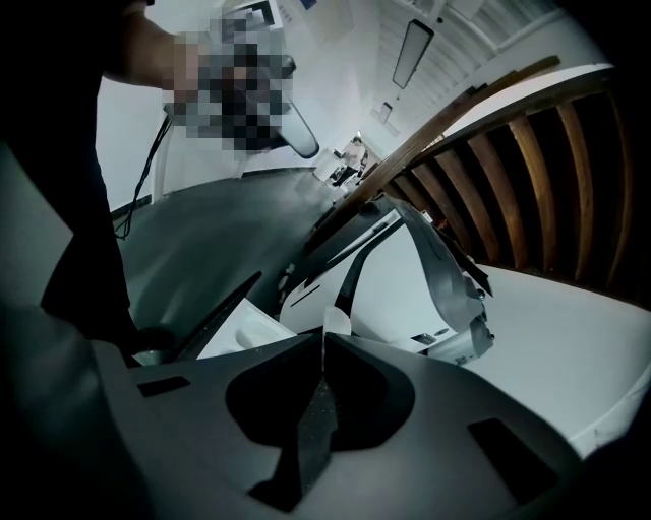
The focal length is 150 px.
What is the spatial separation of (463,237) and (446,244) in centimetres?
124.8

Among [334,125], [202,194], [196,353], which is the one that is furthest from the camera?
[334,125]

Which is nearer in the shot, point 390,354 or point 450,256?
point 390,354

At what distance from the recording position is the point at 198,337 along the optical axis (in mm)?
149

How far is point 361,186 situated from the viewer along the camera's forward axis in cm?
133.0

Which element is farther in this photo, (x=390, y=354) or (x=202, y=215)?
(x=202, y=215)

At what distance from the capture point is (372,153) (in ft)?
11.907

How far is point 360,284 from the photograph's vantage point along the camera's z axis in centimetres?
50.6

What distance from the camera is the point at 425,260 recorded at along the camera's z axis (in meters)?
0.370

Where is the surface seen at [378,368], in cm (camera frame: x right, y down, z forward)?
(2.4, 4.8, 5.7)

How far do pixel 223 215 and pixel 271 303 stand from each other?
3.028 ft

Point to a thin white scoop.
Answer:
[337, 317]

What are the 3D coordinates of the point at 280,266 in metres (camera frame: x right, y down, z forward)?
(-0.399, 0.073, 1.386)

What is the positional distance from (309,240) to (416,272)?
4.916ft

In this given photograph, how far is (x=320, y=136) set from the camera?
2.568m

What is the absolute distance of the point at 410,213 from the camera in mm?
507

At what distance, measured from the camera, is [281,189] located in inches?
86.11

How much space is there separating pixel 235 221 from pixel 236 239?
0.691 feet
